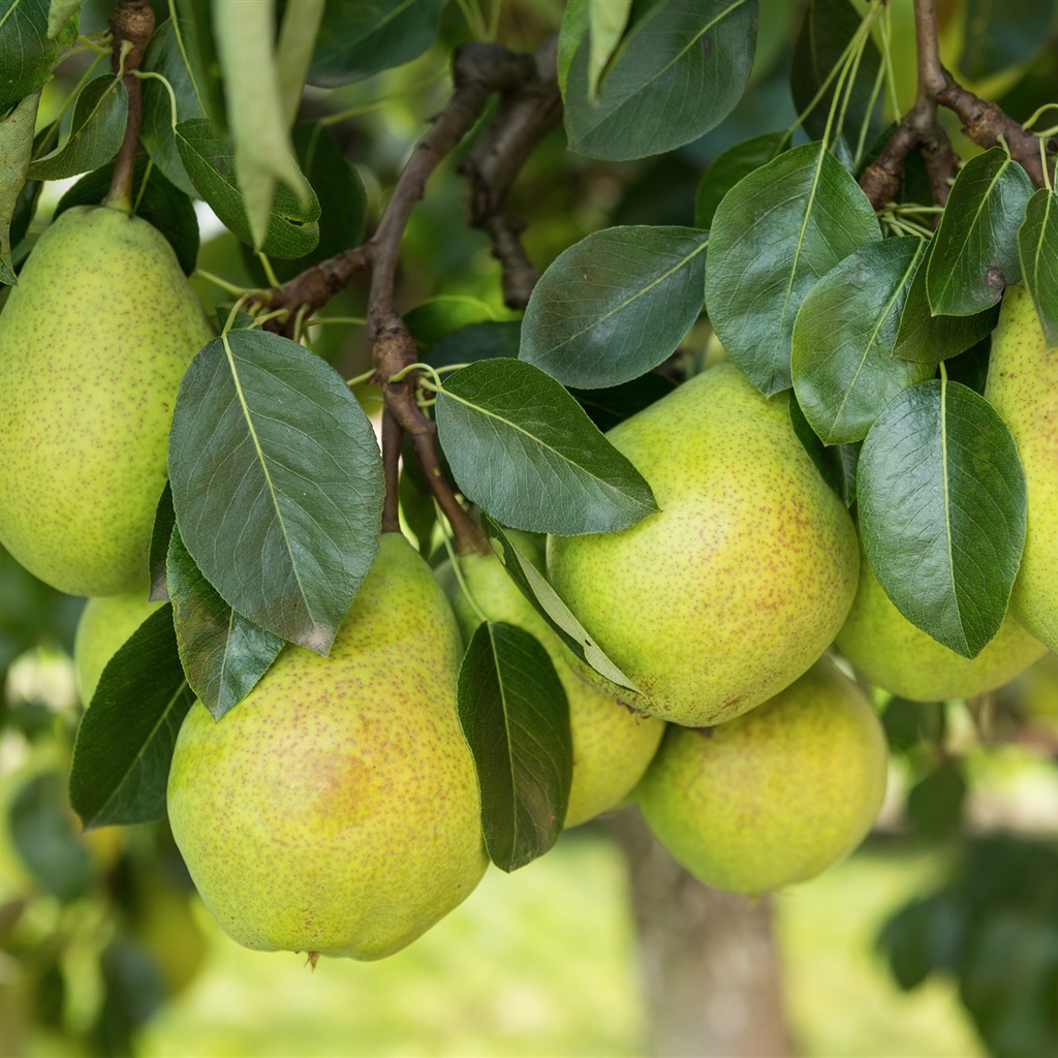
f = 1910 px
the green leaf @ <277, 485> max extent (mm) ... 74
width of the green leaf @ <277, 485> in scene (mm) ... 48
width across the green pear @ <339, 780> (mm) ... 73
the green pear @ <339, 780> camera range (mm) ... 430
